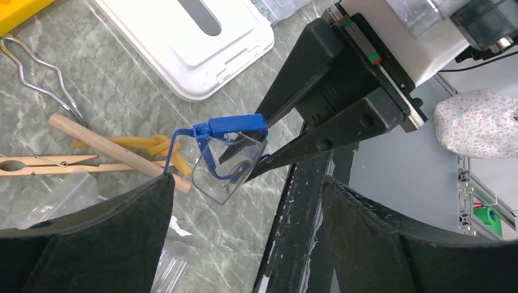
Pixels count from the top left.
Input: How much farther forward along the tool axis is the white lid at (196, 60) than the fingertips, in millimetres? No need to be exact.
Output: 234 mm
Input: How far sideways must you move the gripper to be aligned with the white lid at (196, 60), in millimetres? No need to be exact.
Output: 79 mm to the left
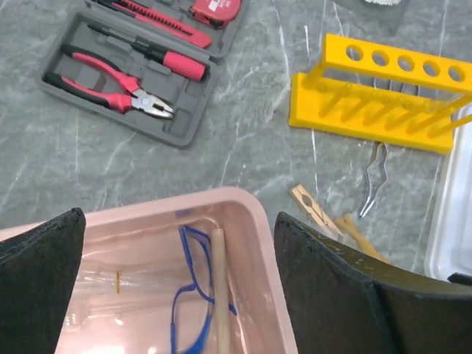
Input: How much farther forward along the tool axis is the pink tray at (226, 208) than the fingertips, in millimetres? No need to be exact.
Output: 76 mm
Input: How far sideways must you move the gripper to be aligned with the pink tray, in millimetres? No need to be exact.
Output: 35 mm to the right
